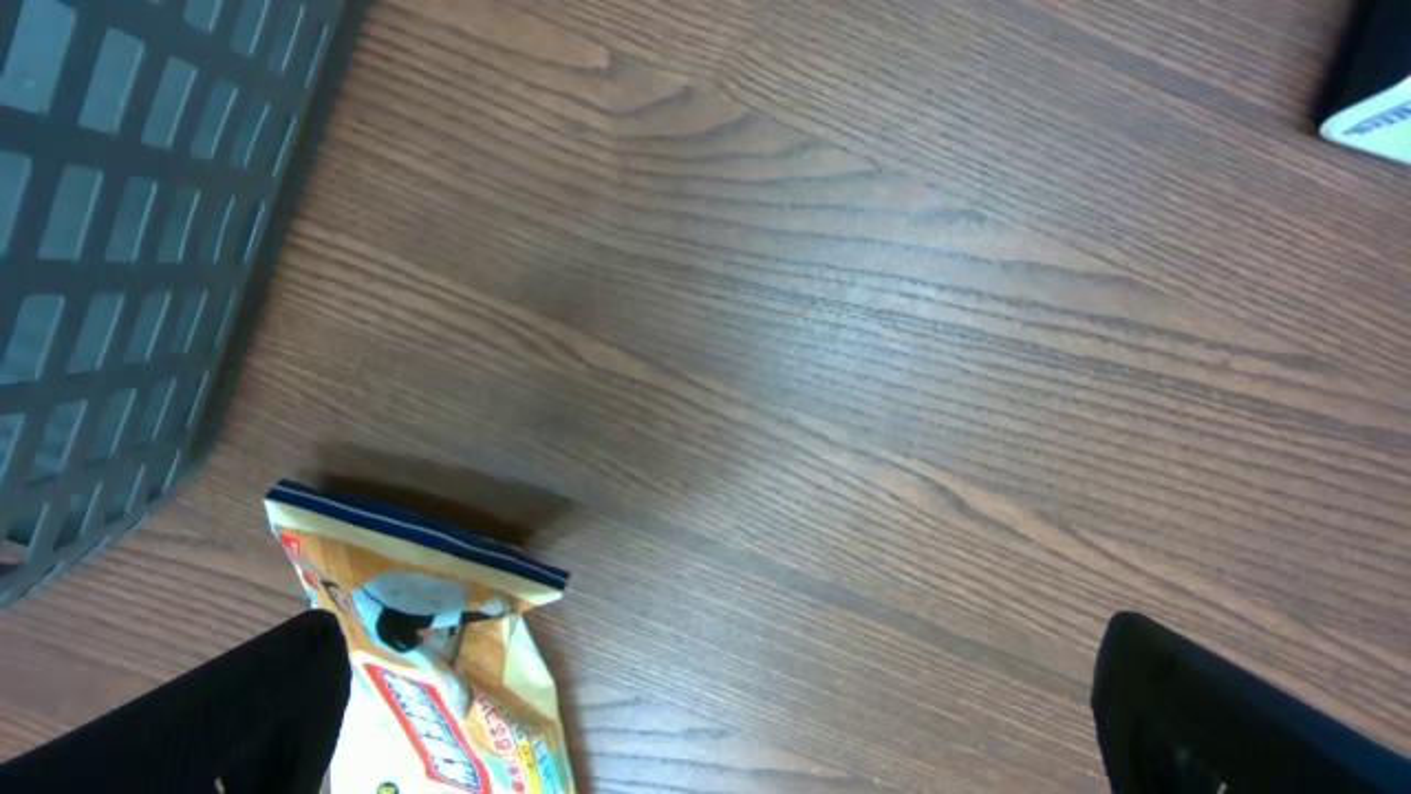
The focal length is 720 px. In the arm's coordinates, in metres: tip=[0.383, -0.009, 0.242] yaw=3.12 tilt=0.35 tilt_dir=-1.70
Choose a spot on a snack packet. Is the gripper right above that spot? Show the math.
Snack packet: pixel (453, 728)
Going straight down, the gripper lands at: (685, 410)
Gap right in the image ≈ -0.101 m
Gap up in the image ≈ -0.135 m
Image right, in the arm's axes = (cos(yaw), sin(yaw)) = (cos(3.12), sin(3.12)) = (-1.000, 0.022)
Image up, in the arm's axes = (-sin(yaw), cos(yaw)) = (-0.022, -1.000)
Move = gap right * image right + gap up * image up = -0.101 * (-1.000, 0.022) + (-0.135) * (-0.022, -1.000) = (0.104, 0.133) m
New position = tip + move = (0.383, -0.009) + (0.104, 0.133) = (0.487, 0.124) m
Distance to move = sqrt(0.104^2 + 0.133^2) = 0.169 m
Lined up (within 0.02 m)? 0.169 >= 0.02, so no
